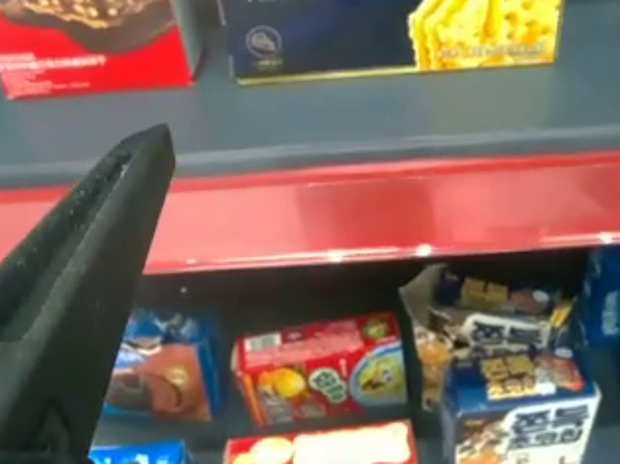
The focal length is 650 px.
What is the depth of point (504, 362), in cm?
48.9
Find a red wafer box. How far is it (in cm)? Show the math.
Position in the image: (317, 370)
Edge pixels: (239, 383), (402, 356)
Span in the image = √((402 - 239)² + (383 - 356)²) = 165 px
True span ≈ 15.1 cm
Depth = focal length × true span / span in the image = 650 × 15.1 / 165 = 59.5 cm
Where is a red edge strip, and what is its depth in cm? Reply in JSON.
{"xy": [435, 205], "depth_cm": 27.2}
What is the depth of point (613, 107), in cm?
29.4
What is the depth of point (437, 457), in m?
0.58
